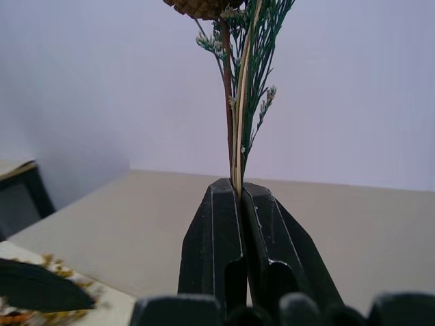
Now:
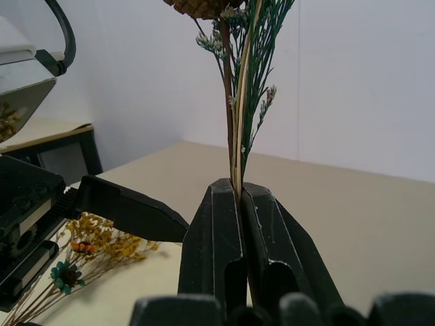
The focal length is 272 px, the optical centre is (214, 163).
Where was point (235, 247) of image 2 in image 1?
on the gripper
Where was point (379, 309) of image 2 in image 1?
on the gripper
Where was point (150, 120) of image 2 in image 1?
[96, 153]
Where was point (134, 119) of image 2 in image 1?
[79, 153]
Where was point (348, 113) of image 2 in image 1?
[279, 132]
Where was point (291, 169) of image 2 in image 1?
hidden
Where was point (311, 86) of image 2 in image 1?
hidden
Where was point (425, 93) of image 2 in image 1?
[338, 110]
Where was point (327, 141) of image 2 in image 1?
[265, 160]
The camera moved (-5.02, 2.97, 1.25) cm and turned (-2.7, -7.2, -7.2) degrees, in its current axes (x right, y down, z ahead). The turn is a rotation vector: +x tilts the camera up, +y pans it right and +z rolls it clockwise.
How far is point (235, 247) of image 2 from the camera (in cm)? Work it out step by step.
Same point in image 1: it moves with the camera, so can't triangulate
Estimated depth ≈ 6.1 cm
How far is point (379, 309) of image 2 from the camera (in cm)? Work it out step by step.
Same point in image 1: it moves with the camera, so can't triangulate
Estimated depth ≈ 4.2 cm
